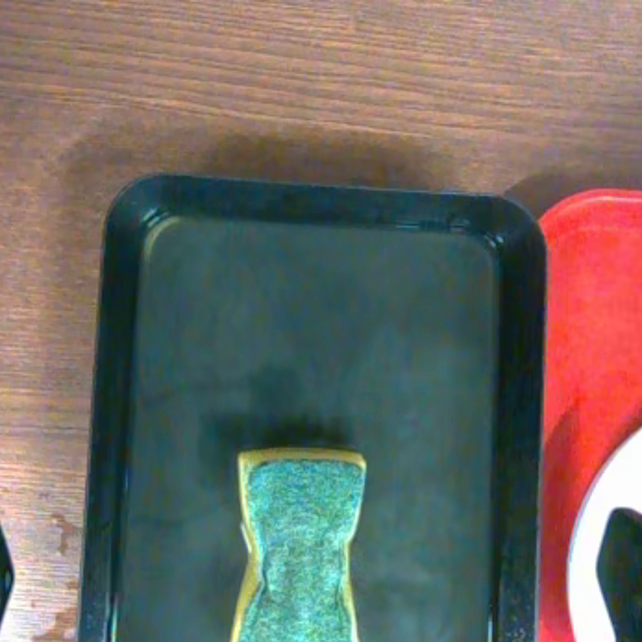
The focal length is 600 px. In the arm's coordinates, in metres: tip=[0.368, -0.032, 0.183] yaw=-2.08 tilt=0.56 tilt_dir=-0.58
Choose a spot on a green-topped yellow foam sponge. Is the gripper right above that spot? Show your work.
Green-topped yellow foam sponge: at (300, 481)
Going straight down, the gripper lands at: (289, 451)
Gap right in the picture ≈ 0.005 m
Gap up in the picture ≈ -0.012 m
Picture right, in the arm's axes = (cos(yaw), sin(yaw)) = (cos(-2.08), sin(-2.08)) = (-0.487, -0.873)
Picture up, in the arm's axes = (-sin(yaw), cos(yaw)) = (0.873, -0.487)
Move = gap right × picture right + gap up × picture up = 0.005 × (-0.487, -0.873) + (-0.012) × (0.873, -0.487) = (-0.013, 0.001) m
New position = tip + move = (0.368, -0.032) + (-0.013, 0.001) = (0.355, -0.031) m
Distance to move = √((-0.013)² + 0.001²) = 0.013 m
Lined up (within 0.02 m)? 0.013 < 0.02, so yes
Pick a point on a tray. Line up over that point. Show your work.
Tray: at (321, 311)
Going straight down, the gripper lands at: (289, 451)
Gap right in the picture ≈ 0.015 m
Gap up in the picture ≈ 0.064 m
Picture right, in the arm's axes = (cos(yaw), sin(yaw)) = (cos(-2.08), sin(-2.08)) = (-0.487, -0.873)
Picture up, in the arm's axes = (-sin(yaw), cos(yaw)) = (0.873, -0.487)
Move = gap right × picture right + gap up × picture up = 0.015 × (-0.487, -0.873) + 0.064 × (0.873, -0.487) = (0.049, -0.044) m
New position = tip + move = (0.368, -0.032) + (0.049, -0.044) = (0.417, -0.076) m
Distance to move = √(0.049² + (-0.044)²) = 0.066 m
Lined up already (within 0.02 m)? 0.066 ≥ 0.02, so no
